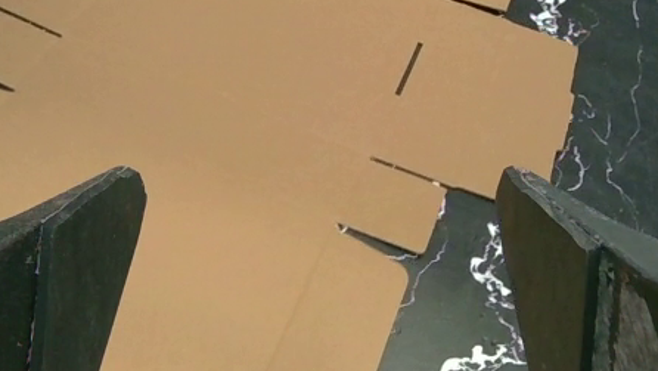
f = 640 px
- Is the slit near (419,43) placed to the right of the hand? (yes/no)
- Yes
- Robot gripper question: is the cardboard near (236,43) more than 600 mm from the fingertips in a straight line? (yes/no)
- No
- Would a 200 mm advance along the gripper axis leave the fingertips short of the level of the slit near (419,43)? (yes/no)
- Yes
